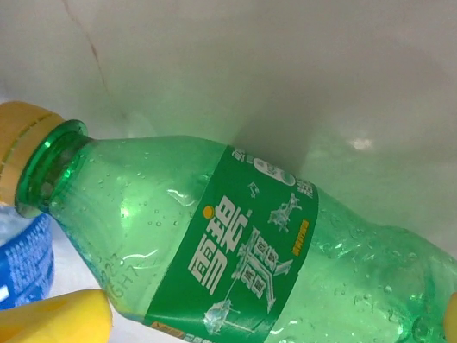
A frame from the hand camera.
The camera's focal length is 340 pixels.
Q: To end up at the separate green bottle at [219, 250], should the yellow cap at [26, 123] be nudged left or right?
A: right
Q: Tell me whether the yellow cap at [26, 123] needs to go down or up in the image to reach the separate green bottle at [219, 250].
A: down
